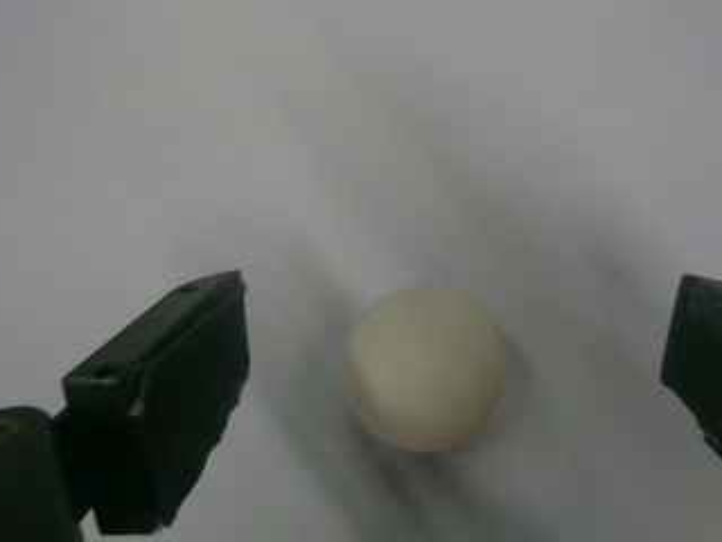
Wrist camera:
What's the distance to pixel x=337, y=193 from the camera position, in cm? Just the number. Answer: 16.1
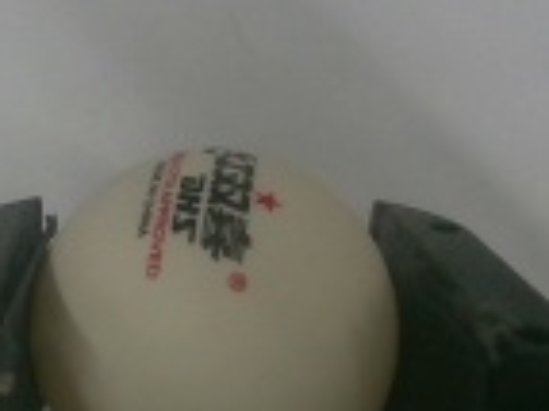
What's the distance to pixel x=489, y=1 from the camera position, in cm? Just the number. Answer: 17.3
